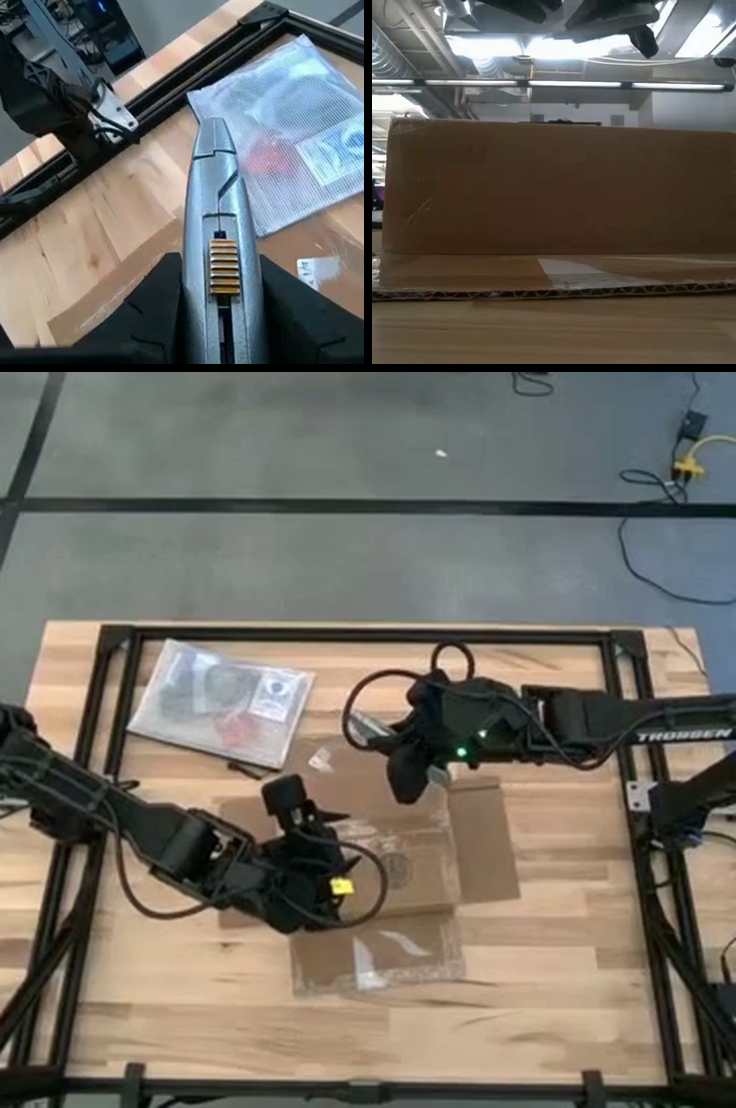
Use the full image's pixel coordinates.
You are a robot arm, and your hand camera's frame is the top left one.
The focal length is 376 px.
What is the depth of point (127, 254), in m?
0.471
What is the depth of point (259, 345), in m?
0.074
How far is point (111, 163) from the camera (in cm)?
58.3
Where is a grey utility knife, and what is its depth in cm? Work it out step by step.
Position in the image: (216, 250)
Edges: (184, 266), (259, 266)
Size in the image = 259 - 184 = 75 px
Physical size ≈ 1.7 cm
Distance from the camera = focal length × physical size / size in the image = 376 × 1.7 / 75 = 8.5 cm
